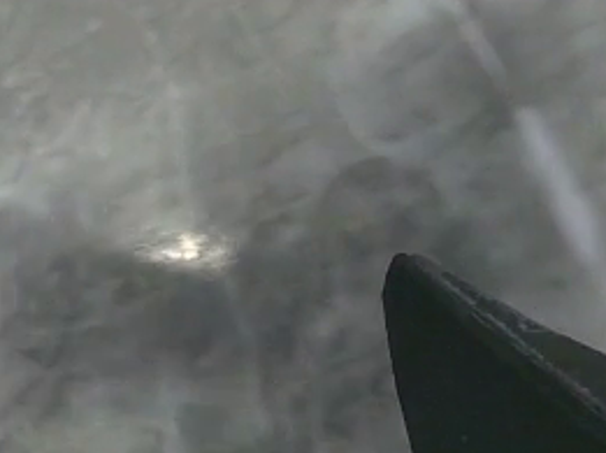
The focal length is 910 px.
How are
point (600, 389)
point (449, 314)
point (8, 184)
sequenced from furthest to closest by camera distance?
point (8, 184)
point (449, 314)
point (600, 389)

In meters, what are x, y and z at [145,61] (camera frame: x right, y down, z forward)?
(-0.032, -0.034, 0.183)

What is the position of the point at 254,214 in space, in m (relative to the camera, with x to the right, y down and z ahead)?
(-0.010, -0.002, 0.184)

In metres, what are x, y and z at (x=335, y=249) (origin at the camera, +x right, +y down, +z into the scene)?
(0.006, 0.004, 0.185)

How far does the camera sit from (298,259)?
0.184 metres

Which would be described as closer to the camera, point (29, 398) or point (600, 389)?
point (600, 389)

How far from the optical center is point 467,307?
12.4 cm

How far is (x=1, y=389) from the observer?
0.182 metres

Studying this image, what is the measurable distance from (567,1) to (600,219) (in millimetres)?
43

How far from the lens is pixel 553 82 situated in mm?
186

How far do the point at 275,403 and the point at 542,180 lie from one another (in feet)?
0.224

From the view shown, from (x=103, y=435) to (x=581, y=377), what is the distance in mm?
109

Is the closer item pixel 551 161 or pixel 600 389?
pixel 600 389

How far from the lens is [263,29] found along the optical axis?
184 millimetres

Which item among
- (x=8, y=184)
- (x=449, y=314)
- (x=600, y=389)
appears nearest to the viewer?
(x=600, y=389)

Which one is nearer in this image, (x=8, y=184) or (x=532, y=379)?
(x=532, y=379)

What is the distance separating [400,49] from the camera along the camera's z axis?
0.607ft

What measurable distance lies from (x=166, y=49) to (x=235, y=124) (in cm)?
2.1

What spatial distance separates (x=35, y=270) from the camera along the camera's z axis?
7.16 inches

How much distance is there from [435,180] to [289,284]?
1.40 inches

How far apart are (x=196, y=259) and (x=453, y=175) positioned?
0.176ft

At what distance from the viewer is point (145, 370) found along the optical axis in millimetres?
183

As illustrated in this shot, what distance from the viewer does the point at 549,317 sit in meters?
0.187
